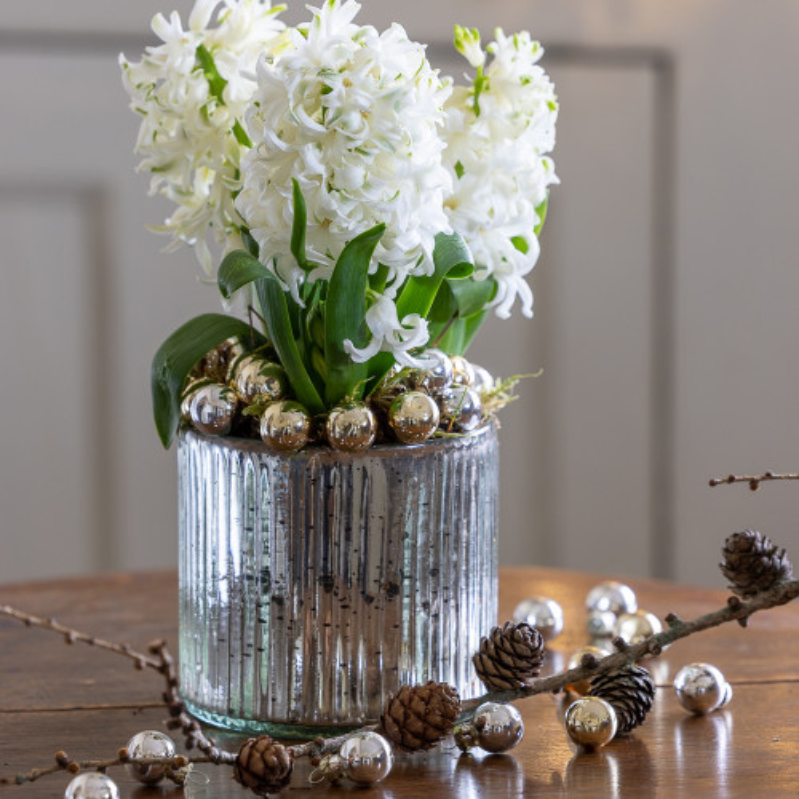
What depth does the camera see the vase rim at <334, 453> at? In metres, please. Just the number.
0.846
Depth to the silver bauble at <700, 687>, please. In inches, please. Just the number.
35.1
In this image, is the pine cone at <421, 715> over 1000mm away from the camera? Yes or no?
No
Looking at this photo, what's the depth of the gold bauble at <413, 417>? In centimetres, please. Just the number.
84.9
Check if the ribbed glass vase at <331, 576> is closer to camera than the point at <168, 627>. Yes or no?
Yes
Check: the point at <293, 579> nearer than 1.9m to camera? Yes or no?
Yes
